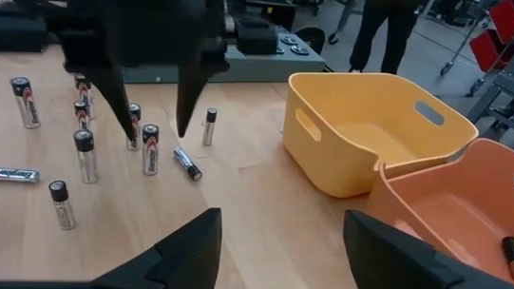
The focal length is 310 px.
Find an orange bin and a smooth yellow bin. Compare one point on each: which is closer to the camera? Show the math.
Orange bin: at (459, 204), depth: about 35.3 cm
Smooth yellow bin: at (364, 117), depth: about 44.2 cm
Depths: 35.3 < 44.2
Closer: orange bin
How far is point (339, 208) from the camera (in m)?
0.31
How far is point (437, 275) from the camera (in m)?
0.06
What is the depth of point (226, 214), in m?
0.28
